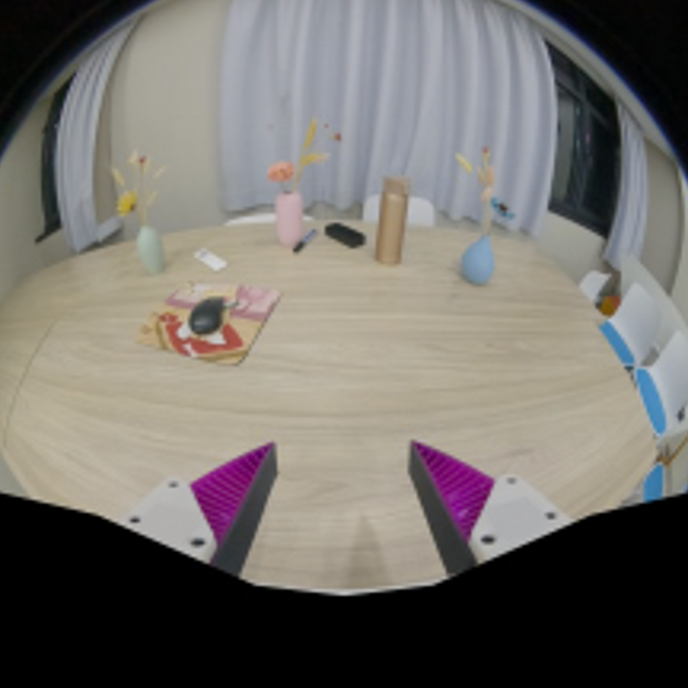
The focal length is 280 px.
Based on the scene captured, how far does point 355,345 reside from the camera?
1.481 feet

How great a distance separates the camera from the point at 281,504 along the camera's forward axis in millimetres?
265

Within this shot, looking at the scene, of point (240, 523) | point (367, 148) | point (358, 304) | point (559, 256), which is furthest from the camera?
point (559, 256)

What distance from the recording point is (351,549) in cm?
23.3

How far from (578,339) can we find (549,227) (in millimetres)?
1242

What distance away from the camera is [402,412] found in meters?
0.365

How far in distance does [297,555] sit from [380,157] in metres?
1.311

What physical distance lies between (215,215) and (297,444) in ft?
4.216

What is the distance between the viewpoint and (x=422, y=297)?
56.7cm

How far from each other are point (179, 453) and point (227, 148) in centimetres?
118.5

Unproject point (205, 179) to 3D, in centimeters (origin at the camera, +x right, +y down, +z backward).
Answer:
(-66.0, -78.0, -103.2)

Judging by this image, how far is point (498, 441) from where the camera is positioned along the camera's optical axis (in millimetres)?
332

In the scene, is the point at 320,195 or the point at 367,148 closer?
the point at 367,148

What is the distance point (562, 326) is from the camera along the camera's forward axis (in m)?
0.548

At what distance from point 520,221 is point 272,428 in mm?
1615

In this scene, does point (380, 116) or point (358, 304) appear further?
point (380, 116)

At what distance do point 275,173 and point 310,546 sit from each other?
2.236ft

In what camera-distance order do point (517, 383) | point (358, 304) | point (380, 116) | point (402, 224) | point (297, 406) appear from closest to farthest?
point (297, 406)
point (517, 383)
point (358, 304)
point (402, 224)
point (380, 116)

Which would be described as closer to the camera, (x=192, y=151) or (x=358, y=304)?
(x=358, y=304)

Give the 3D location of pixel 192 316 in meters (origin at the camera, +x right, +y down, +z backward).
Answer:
(-0.261, -0.047, -0.430)

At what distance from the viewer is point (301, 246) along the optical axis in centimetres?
68.7

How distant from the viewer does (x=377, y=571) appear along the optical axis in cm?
21.3

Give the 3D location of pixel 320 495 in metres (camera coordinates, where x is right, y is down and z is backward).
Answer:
(-0.027, 0.169, -0.278)
